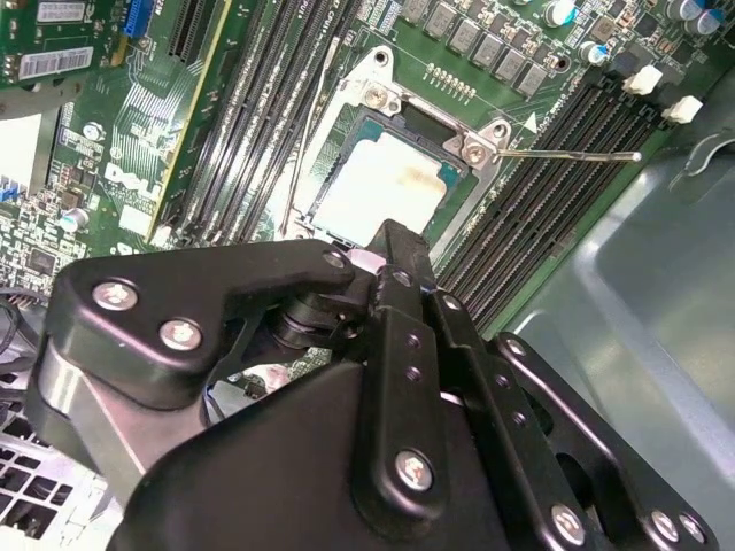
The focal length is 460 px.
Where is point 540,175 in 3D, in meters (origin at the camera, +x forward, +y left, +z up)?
(0.197, -0.076, 0.043)

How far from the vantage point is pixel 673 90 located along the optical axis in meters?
0.164

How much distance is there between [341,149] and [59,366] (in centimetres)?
14.5

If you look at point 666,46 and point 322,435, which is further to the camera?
point 666,46

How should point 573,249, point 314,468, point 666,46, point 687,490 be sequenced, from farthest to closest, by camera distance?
point 573,249, point 666,46, point 687,490, point 314,468

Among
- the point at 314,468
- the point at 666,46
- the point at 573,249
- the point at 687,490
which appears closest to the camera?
the point at 314,468

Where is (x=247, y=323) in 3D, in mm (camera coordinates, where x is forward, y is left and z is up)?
(97, 25, -11)

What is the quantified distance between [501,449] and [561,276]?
159 mm

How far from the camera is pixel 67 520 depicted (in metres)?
0.227

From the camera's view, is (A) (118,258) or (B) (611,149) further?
(B) (611,149)

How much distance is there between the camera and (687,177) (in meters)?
0.177

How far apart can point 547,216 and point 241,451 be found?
179mm

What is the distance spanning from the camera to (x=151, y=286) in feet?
0.244

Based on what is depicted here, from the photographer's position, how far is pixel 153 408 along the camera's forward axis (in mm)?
68

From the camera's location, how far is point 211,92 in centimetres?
16.6

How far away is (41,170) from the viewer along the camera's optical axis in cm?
19.9

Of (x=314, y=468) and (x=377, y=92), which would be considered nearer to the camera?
(x=314, y=468)

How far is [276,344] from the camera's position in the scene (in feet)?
0.356

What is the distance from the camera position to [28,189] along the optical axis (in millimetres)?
202

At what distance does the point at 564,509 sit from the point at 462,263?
15.7 cm

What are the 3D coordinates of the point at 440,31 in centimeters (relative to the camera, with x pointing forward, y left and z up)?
(16.6, -2.7, 8.9)

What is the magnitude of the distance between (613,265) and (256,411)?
0.176 metres

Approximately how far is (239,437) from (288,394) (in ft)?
0.043
